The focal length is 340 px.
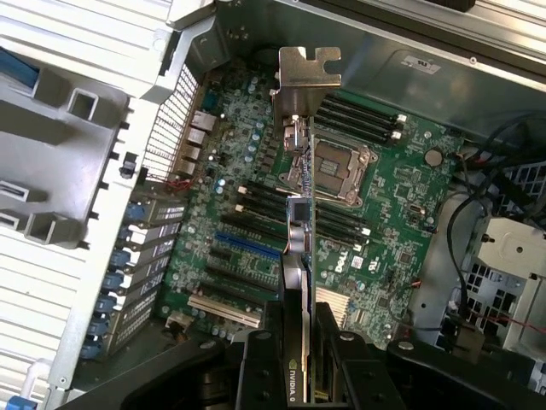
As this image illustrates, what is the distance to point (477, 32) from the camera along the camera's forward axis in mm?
392

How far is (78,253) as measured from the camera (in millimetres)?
420

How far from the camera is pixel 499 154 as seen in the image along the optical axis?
1.325 ft

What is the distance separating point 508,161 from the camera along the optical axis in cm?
39.3

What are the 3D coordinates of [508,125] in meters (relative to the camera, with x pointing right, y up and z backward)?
(0.232, 0.082, -0.329)

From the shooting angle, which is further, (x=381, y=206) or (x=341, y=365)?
(x=381, y=206)

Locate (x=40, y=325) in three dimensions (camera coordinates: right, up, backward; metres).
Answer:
(-0.296, -0.149, -0.424)

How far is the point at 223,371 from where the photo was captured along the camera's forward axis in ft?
0.336

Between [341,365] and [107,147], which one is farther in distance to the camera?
[107,147]

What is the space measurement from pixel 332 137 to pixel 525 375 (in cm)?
30.1

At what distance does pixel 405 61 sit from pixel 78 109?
13.71 inches

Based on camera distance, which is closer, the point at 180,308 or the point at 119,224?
the point at 119,224

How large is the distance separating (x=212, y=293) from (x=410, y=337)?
0.798 ft

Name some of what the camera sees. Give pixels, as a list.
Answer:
- gpu (299, 248)

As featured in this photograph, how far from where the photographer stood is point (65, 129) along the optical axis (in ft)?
1.344

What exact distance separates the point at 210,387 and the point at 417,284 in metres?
0.335

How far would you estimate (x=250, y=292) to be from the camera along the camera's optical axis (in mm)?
396

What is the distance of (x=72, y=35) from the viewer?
0.414 metres
